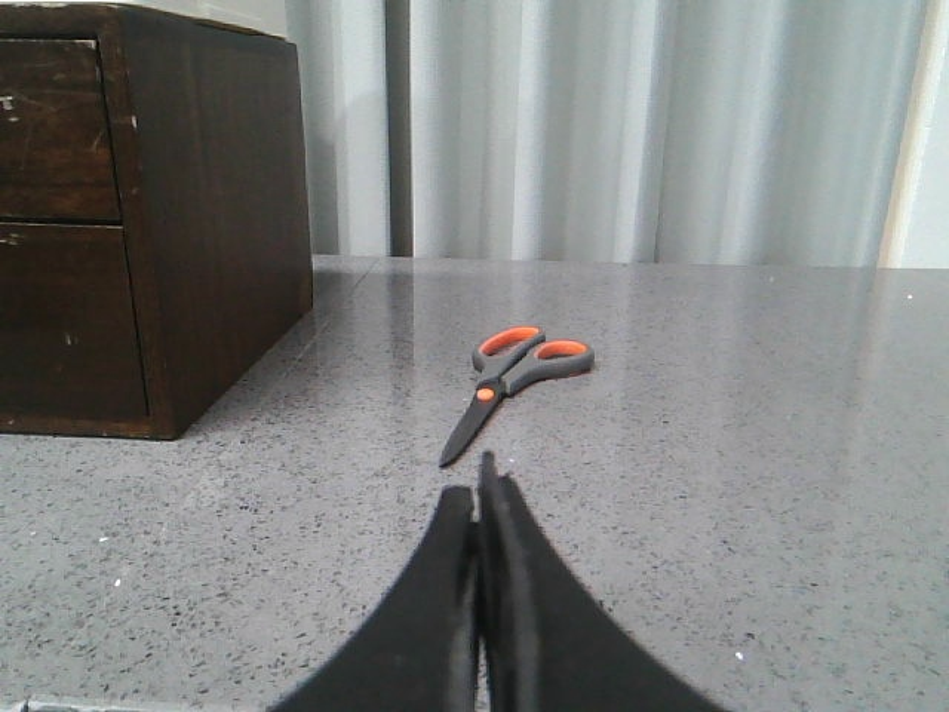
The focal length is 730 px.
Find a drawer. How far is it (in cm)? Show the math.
Pixel: (57, 177)
Edge pixels: (60, 40), (60, 218)
Apparent span = 218 - 40 = 178 px
Actual span ≈ 7.8 cm
Depth = focal length × actual span / apparent span = 730 × 7.8 / 178 = 32.0 cm
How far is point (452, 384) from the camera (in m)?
0.46
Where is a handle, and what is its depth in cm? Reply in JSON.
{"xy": [555, 359], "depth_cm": 48.0}
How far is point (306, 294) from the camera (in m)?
0.59
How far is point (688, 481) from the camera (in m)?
0.35
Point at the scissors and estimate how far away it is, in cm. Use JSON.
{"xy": [512, 359], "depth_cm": 48.3}
